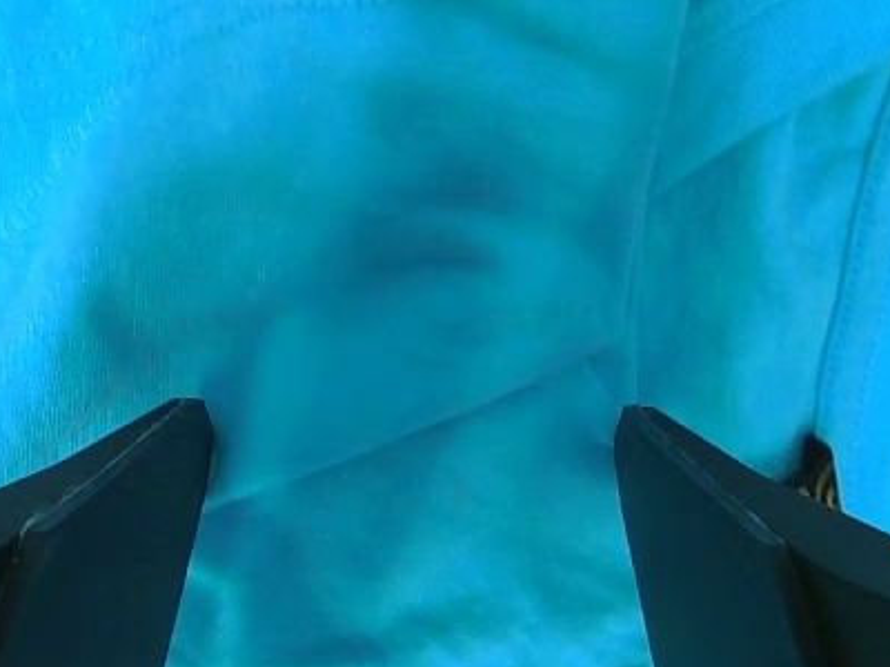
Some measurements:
To keep the small black tag at (815, 461) in view, which half of the photo should you cover, the left or right? Answer: left
Measuring sideways from the small black tag at (815, 461), which edge of the frame, left or right, could a ruler reach only in the longest distance? Answer: left
